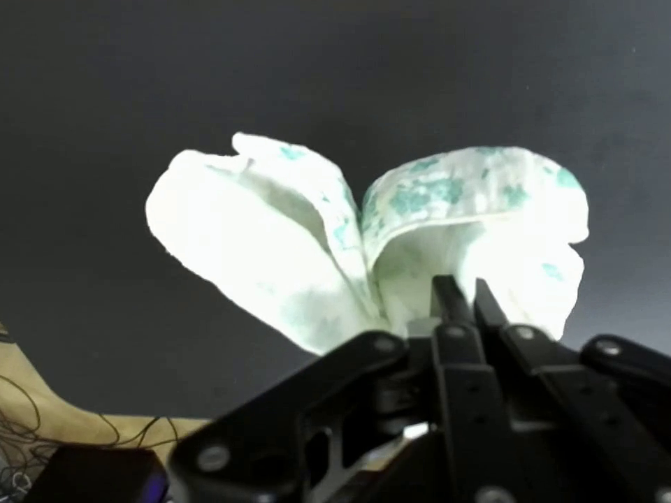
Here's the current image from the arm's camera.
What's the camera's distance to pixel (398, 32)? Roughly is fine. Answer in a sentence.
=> The distance from the camera to pixel (398, 32) is 328 mm.
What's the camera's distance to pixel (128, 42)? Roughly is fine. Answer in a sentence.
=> The distance from the camera to pixel (128, 42) is 367 mm.
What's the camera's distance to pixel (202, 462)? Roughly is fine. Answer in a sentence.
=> The distance from the camera to pixel (202, 462) is 84 mm.
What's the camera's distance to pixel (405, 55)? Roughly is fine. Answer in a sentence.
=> The distance from the camera to pixel (405, 55) is 336 mm.
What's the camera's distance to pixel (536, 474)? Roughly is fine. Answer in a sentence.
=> The distance from the camera to pixel (536, 474) is 82 mm.
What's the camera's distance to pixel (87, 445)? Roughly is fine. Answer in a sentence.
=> The distance from the camera to pixel (87, 445) is 2343 mm.
